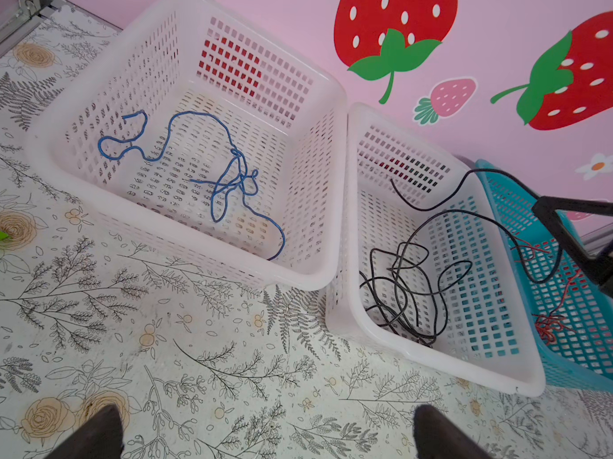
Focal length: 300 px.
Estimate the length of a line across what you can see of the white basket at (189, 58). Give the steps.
Real size ≈ 26.7 cm
Opposite edges: (85, 69), (340, 223)
Size in the image = √((340 - 85)² + (223 - 69)²) = 298 px
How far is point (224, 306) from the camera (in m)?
0.329
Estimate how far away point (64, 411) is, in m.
0.236
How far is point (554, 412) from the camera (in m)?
0.482
